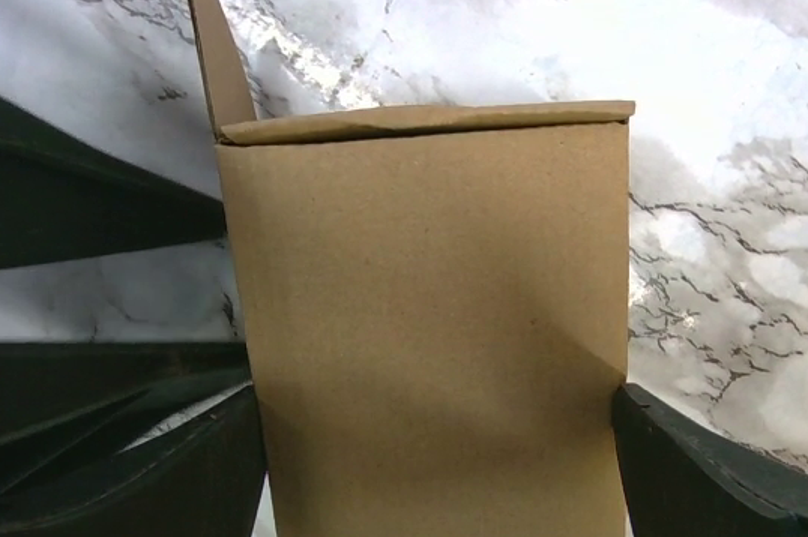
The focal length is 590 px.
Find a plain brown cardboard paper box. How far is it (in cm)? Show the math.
Location: (433, 254)
Edge pixels: (245, 319), (625, 319)
Span in pixels = 625 - 245 = 380 px
True span ≈ 8.8 cm
Distance = focal length × true span / span in pixels = 590 × 8.8 / 380 = 13.7 cm
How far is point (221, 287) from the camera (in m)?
0.181
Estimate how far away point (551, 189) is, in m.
0.132
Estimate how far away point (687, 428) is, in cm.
10.9
